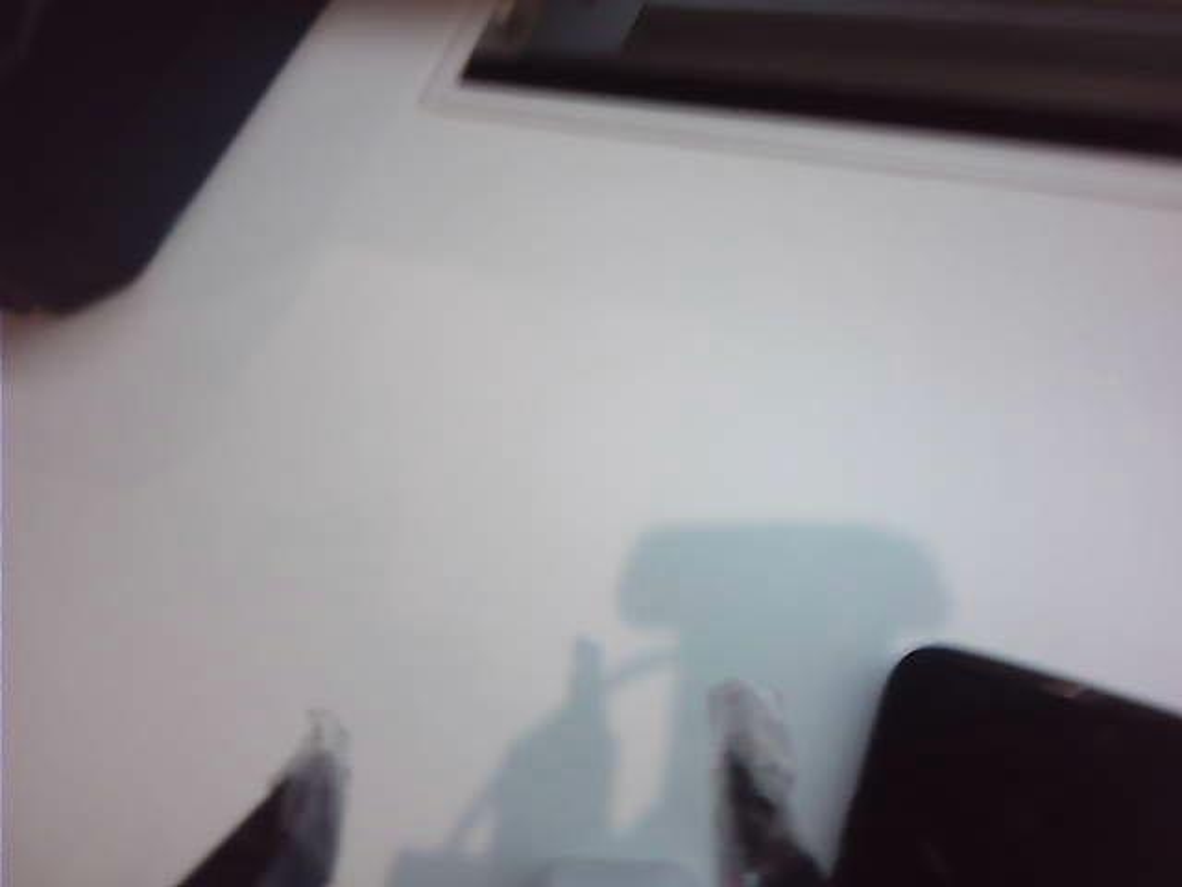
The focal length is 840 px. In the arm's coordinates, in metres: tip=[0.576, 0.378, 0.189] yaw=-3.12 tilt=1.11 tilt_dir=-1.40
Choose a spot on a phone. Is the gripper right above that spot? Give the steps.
Phone: pixel (1016, 778)
Where the gripper would land: (722, 866)
Error right in the image ≈ 0.069 m
Error up in the image ≈ 0.018 m
Image right, in the arm's axes = (cos(yaw), sin(yaw)) = (cos(-3.12), sin(-3.12)) = (-1.000, -0.022)
Image up, in the arm's axes = (-sin(yaw), cos(yaw)) = (0.022, -1.000)
Move = error right × image right + error up × image up = 0.069 × (-1.000, -0.022) + 0.018 × (0.022, -1.000) = (-0.069, -0.020) m
New position = tip + move = (0.576, 0.378) + (-0.069, -0.020) = (0.507, 0.358) m
Length of the move = √((-0.069)² + (-0.020)²) = 0.072 m
Lined up (within 0.02 m)? 0.072 ≥ 0.02, so no
